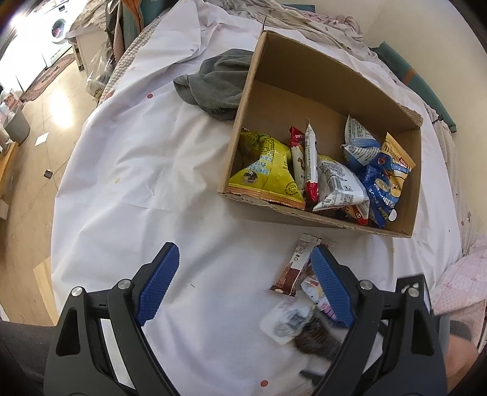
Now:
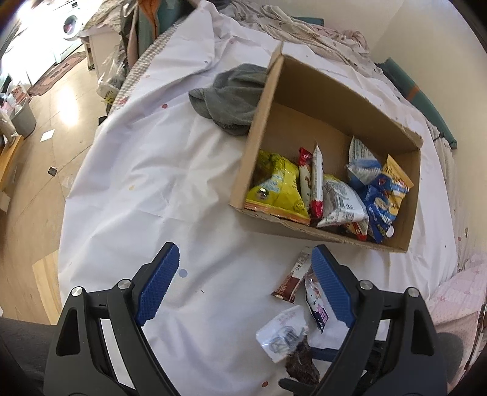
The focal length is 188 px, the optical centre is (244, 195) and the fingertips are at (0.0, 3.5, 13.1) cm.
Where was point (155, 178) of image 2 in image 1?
[141, 169]
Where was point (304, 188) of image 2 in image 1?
[297, 170]
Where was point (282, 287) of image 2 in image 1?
[281, 280]
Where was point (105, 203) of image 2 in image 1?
[92, 198]
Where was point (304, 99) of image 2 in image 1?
[293, 77]
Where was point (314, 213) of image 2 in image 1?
[309, 196]
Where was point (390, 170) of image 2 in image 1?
[390, 148]
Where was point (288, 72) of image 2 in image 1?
[271, 47]
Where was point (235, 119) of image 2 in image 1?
[221, 103]
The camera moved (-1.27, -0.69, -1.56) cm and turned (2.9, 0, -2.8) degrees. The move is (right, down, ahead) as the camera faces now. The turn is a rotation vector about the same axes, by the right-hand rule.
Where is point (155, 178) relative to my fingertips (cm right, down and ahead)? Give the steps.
Match in image 1: (141, 169)
Lens distortion: too large to triangulate
Depth by eye ≈ 23.3 cm
Right of the camera ≈ -12.1 cm
Down from the camera ≈ -2.3 cm
Offset = (right, down, depth) - fingertips = (-12.1, -2.3, 23.3) - (0.0, 3.5, 13.1) = (-12.1, -5.8, 10.2) cm
Would the fingertips close on that exact spot? no
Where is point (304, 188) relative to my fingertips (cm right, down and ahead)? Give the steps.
Match in image 1: (297, 170)
Lens distortion: small
Corrected for the turn = (297, 170) rotated by (-2.9, 0, 2.8) degrees = (298, 182)
Shift in x = 298 - 304 = -6 px, too small to triangulate
Depth by eye ≈ 23.8 cm
Right of the camera ≈ 7.9 cm
Down from the camera ≈ -0.9 cm
Offset = (right, down, depth) - fingertips = (7.9, -0.9, 23.8) - (0.0, 3.5, 13.1) = (7.9, -4.4, 10.7) cm
Would the fingertips close on that exact spot? no
